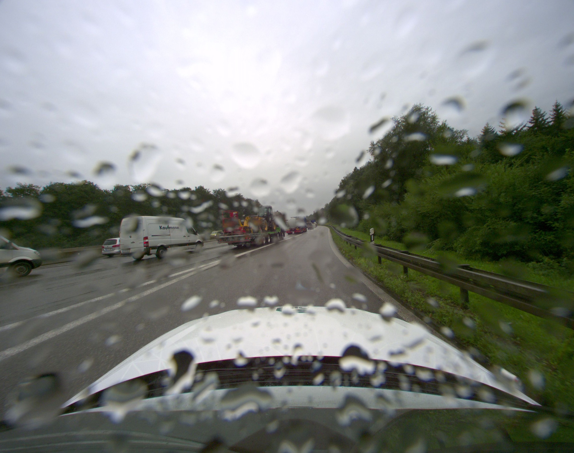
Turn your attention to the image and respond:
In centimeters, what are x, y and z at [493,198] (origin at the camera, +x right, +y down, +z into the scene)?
(833, -107, 883)

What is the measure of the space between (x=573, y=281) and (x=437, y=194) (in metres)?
6.14

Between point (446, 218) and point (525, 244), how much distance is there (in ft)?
11.1

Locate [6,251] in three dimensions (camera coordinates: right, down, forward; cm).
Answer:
(-1260, 116, 952)

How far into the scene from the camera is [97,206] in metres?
72.2

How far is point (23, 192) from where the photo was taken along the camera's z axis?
66060 millimetres

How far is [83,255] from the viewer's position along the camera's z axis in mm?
18258

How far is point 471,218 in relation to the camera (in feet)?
30.6

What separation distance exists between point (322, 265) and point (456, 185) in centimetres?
823

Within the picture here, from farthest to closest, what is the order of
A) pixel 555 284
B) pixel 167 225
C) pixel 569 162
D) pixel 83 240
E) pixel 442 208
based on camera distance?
1. pixel 83 240
2. pixel 167 225
3. pixel 442 208
4. pixel 569 162
5. pixel 555 284

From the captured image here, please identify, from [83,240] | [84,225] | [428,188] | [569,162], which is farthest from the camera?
[84,225]

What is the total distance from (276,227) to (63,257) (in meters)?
17.9

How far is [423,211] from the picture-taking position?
12563 mm

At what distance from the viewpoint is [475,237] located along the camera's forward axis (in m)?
8.26

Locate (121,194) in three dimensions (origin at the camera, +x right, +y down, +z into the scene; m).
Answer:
(-60.95, -10.79, 77.38)

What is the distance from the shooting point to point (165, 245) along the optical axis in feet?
44.8

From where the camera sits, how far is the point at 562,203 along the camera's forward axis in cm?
650

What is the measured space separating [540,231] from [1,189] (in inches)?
4096

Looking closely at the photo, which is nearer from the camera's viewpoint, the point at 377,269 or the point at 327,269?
the point at 377,269

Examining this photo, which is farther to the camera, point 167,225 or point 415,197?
point 167,225

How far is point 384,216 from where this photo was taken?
21.8 meters

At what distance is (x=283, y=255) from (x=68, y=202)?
96.3 metres

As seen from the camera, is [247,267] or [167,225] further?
[167,225]
